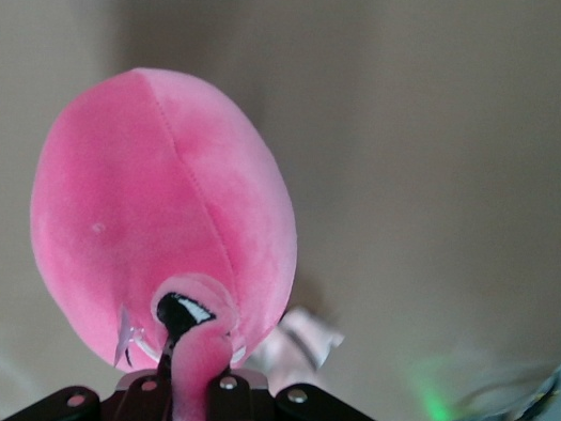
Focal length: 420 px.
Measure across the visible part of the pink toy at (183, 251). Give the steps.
Actual size ≈ 15.6 cm
Opposite edges: (63, 111), (260, 340)
Size in the image = sqrt((260 - 63)^2 + (340 - 111)^2) = 302 px
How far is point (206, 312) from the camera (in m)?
0.160
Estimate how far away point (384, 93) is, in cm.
43.2
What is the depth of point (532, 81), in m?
0.453
